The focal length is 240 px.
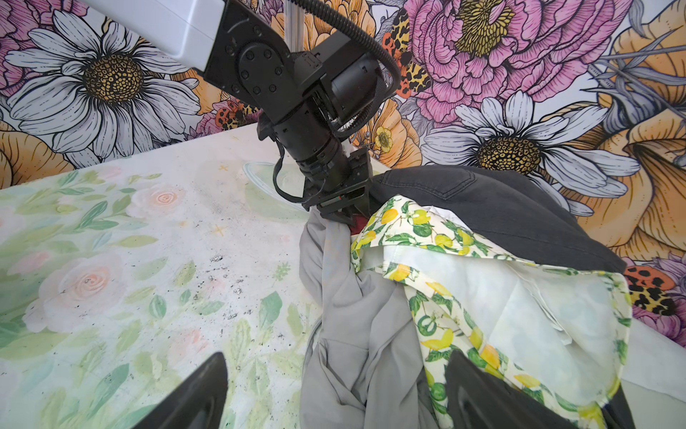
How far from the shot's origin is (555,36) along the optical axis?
36.4 cm

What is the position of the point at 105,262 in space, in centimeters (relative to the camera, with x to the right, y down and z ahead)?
(-34.8, 5.0, 36.0)

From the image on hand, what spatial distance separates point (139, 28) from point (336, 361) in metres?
0.318

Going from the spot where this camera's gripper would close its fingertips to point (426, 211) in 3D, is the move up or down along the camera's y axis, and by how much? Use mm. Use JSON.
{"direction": "up", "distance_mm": 66}

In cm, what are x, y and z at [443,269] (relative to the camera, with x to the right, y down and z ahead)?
(10.4, 3.9, 23.3)

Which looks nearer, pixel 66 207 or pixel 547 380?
pixel 547 380

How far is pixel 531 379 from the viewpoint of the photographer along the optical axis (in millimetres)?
234

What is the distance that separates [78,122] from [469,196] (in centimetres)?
75.9

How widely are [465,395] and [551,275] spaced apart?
229 mm

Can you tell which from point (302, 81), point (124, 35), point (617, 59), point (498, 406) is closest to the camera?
point (498, 406)

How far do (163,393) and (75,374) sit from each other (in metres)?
0.102

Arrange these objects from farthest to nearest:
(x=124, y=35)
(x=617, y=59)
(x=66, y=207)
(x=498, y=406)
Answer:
1. (x=124, y=35)
2. (x=66, y=207)
3. (x=617, y=59)
4. (x=498, y=406)

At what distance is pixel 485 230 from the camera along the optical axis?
338 millimetres

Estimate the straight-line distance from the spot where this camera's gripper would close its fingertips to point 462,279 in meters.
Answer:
0.190

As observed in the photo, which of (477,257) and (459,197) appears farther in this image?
(459,197)

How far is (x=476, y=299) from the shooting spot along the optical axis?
239 millimetres

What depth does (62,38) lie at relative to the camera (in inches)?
16.64

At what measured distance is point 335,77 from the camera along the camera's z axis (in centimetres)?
22.7

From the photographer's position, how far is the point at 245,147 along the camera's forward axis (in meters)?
0.613

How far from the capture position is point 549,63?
14.90 inches

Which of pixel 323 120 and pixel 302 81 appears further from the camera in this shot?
pixel 323 120

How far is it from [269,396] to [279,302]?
0.355 ft

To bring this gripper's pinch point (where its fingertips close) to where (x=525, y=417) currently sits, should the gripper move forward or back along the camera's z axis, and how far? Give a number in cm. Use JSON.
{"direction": "back", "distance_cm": 3.4}

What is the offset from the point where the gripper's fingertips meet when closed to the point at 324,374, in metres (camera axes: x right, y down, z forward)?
(-0.012, 0.102, 0.169)

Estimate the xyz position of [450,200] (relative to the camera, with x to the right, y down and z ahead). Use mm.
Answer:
(176, -37, 371)

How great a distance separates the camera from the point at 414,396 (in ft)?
0.798

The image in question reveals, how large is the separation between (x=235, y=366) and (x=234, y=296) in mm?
88
